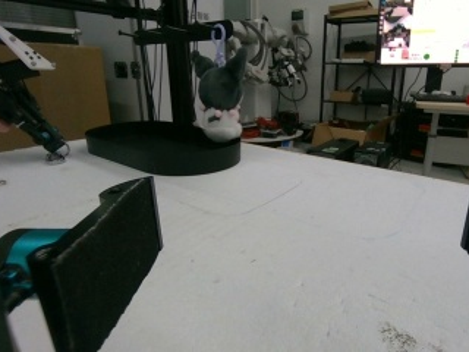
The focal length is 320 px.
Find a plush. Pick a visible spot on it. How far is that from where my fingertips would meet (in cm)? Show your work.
Where the fingertips would meet: at (302, 194), depth ≈ 11.2 cm
Plush: at (219, 90), depth ≈ 45.5 cm
Forward = object depth − fingertip depth = 45.5 − 11.2 = 34.3 cm
Right of the fingertips ≈ -9.1 cm
Down from the fingertips ≈ -12.8 cm
Straight-line distance = √(forward² + right² + down²) = √(34.3² + (-9.1)² + (-12.8)²) = 37.7 cm
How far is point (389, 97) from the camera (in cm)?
286.3
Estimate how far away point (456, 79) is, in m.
2.729
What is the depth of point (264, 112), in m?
3.274
